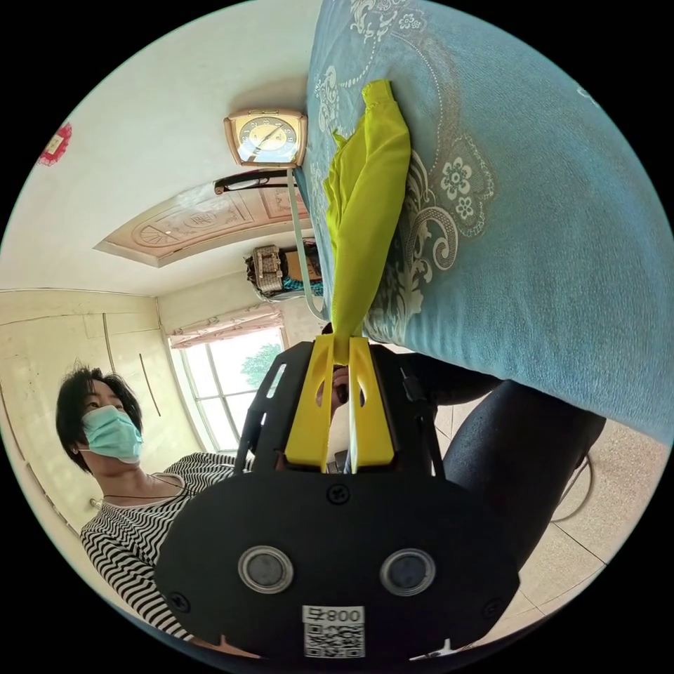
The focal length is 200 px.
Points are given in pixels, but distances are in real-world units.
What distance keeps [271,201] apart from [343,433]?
3256 mm

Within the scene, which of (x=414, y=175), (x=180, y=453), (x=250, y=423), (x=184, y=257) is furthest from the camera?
(x=180, y=453)

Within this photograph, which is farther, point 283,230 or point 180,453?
point 180,453

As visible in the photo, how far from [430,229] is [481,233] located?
6.1 centimetres

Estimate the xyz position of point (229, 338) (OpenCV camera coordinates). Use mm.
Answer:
(-1551, -28, 2542)

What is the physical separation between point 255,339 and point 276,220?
1781 mm

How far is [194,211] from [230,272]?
4.880 feet

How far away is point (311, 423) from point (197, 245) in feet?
7.263

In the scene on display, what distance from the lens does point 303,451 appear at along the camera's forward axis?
0.060 metres

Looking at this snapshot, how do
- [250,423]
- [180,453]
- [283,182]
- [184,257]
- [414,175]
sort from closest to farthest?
[250,423] < [414,175] < [283,182] < [184,257] < [180,453]

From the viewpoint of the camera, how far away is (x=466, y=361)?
0.138m

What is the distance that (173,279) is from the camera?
1.942 metres

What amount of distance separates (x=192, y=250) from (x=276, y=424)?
223.3 centimetres

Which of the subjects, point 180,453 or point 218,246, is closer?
point 218,246

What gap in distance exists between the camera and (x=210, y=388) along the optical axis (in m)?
2.887

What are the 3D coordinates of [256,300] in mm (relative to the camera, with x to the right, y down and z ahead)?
(-1156, -556, 2576)

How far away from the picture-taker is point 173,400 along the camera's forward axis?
7.921 feet

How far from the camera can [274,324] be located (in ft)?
8.502

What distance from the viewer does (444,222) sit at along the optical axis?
129 mm

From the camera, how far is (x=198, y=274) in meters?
2.096

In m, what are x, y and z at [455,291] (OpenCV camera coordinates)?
(0.090, -0.038, 0.135)

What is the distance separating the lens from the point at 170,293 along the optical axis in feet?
7.541

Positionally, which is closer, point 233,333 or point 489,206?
point 489,206
